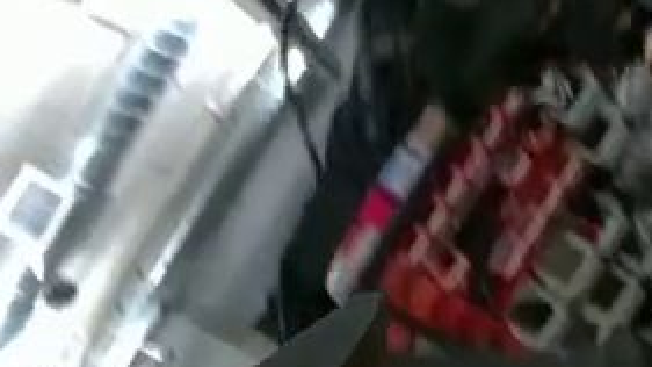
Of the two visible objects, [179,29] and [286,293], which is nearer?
[286,293]

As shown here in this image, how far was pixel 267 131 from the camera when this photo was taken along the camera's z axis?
4.698 metres

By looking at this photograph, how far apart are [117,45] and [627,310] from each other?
3.128m

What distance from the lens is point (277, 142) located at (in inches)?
184.78

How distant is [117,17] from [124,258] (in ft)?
5.030

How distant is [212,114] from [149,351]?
1510 millimetres

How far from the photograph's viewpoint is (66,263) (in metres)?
4.491

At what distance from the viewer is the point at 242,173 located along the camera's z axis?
4732 mm

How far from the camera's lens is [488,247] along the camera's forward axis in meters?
2.238

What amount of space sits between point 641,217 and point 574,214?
0.195 metres

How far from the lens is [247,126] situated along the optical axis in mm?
4715

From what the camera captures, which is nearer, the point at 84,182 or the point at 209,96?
the point at 84,182

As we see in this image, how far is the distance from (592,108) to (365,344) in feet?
7.043

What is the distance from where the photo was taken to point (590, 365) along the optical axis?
57.5cm

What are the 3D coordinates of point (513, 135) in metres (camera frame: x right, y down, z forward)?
(0.561, -0.141, 2.173)

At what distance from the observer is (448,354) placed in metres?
0.649

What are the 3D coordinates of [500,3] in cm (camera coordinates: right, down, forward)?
(9.1, -9.4, 38.3)

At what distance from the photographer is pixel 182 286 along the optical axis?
4808 millimetres

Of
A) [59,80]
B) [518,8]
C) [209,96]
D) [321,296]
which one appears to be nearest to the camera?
[518,8]

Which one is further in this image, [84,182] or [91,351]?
[91,351]

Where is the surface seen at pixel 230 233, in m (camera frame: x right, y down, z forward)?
(-0.558, 0.307, 4.754)

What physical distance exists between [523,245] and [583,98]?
46.8 centimetres

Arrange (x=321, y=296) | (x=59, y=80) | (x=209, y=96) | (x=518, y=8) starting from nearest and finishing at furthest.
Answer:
(x=518, y=8) → (x=321, y=296) → (x=59, y=80) → (x=209, y=96)
